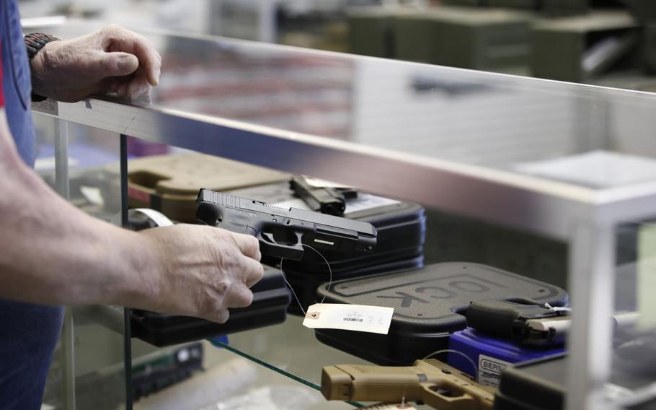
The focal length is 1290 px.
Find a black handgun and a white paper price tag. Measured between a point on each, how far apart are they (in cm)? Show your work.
Black handgun: pixel (284, 225), depth ≈ 120.3 cm
White paper price tag: pixel (349, 317), depth ≈ 125.4 cm
Offset across the image ≈ 11.0 cm
Depth offset = 125.4 - 120.3 = 5.1 cm
Distance = √(offset across the image² + depth offset²) = √(11.0² + 5.1²) = 12.1 cm
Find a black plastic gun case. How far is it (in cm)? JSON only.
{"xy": [423, 307], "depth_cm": 127.3}
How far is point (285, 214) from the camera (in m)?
1.210
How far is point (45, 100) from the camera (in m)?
1.282
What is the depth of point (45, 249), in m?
0.966
